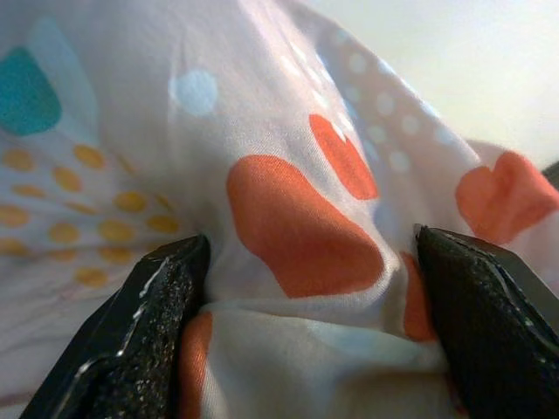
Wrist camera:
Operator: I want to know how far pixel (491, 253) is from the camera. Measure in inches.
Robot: 3.0
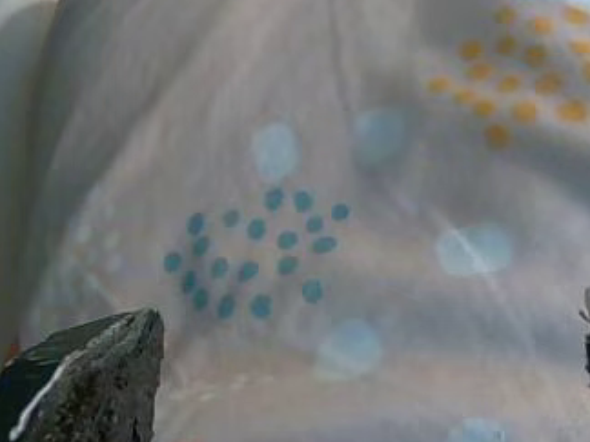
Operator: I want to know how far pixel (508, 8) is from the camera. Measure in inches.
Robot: 9.7
